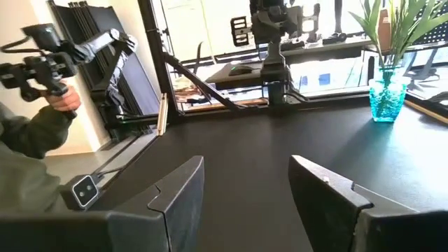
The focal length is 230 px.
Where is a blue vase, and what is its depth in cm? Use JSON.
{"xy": [388, 87], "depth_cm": 51.4}
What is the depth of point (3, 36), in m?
2.30
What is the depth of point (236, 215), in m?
0.33
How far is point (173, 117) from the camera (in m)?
0.80
